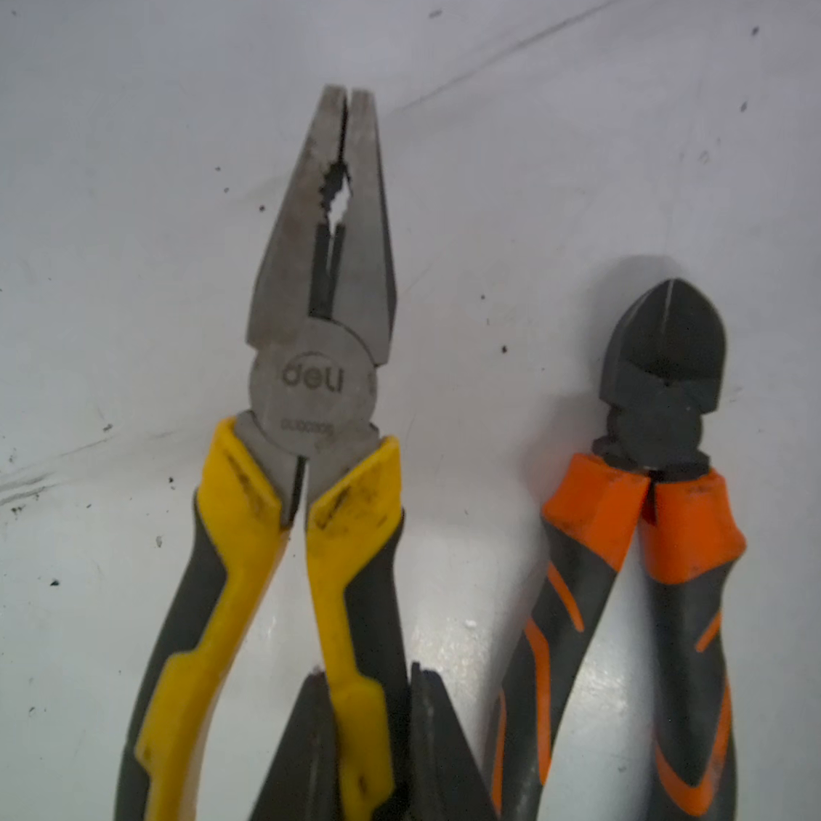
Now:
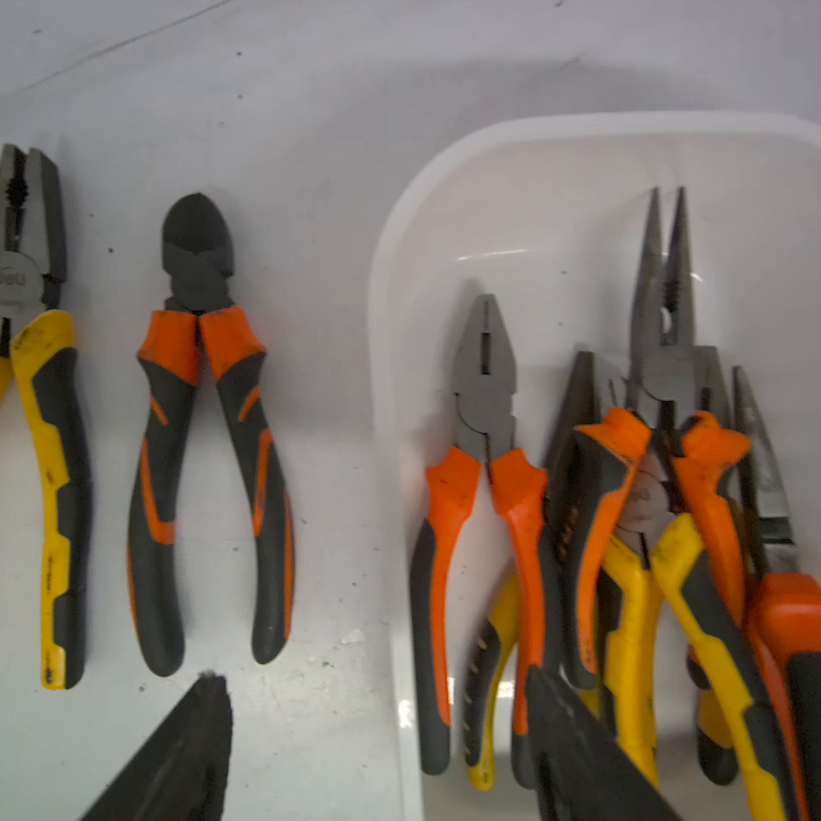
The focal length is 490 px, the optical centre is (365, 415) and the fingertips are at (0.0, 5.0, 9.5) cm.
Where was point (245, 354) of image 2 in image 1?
[724, 557]
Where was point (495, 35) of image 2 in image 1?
out of view
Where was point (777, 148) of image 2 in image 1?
out of view
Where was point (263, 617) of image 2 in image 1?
out of view
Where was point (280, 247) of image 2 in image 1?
[770, 356]
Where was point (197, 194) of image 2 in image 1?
[677, 282]
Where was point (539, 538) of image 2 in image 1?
out of view
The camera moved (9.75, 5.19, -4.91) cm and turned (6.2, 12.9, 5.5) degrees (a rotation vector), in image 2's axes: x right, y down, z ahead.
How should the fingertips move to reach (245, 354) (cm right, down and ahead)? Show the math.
Same point in image 1: (724, 557)
Lens distortion: small
Without the rotation = (724, 557) rotated by (-6.2, -12.9, -5.5) degrees = (597, 567)
Shift in x = 597 - 245 = 352 px
Pixels from centre = 597 - 365 = 232 px
Depth = (focal length × move right - pixels from centre × move ahead) / shift = (490 × 9.75 - 232 × (-4.91)) / 352 = (4777.5 - (-1139.12)) / 352 = 5916.62 / 352 = 16.8 cm
Right of the camera = (x - centre x) × depth / focal length = (245 - 365) × 16.8 / 490 = -4.1 cm
Down from the camera = (y - centre y) × depth / focal length = (354 - 415) × 16.8 / 490 = -2.1 cm
From the fingertips = (right, down, depth) - fingertips = (-4.1, -2.1, 16.8) - (0.0, 5.0, 9.5) = (-4.1, -7.1, 7.3) cm
Would closing now pinch that exact spot? no
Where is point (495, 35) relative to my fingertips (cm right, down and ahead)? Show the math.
Same point in image 1: out of view, so can't triangulate
Depth by eye ≈ 18.6 cm
Right of the camera ≈ 4.9 cm
Down from the camera ≈ -13.6 cm
From the fingertips = (right, down, depth) - fingertips = (4.9, -13.6, 18.6) - (0.0, 5.0, 9.5) = (4.9, -18.6, 9.1) cm
Would closing now pinch that exact spot? no
